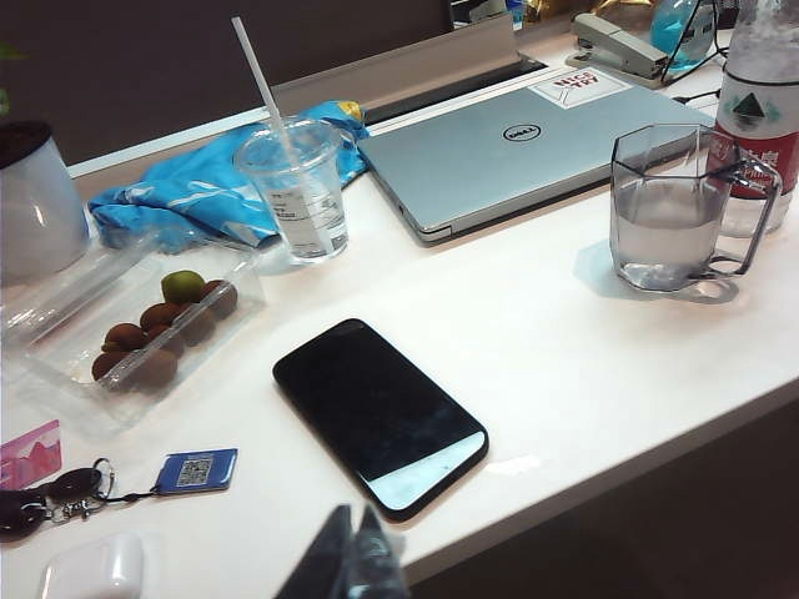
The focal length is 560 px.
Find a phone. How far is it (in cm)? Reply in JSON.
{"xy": [397, 433], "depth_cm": 36.3}
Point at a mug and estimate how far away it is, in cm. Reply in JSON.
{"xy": [703, 161], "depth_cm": 40.9}
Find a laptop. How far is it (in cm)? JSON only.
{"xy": [462, 169], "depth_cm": 58.4}
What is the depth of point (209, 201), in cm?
58.5
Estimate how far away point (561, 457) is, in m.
0.34
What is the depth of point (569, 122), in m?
0.62
